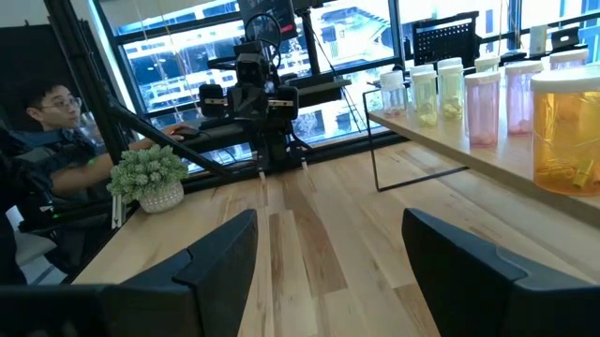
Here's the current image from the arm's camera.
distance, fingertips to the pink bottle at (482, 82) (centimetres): 21
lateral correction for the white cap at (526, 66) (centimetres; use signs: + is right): 17
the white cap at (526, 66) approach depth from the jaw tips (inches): 7
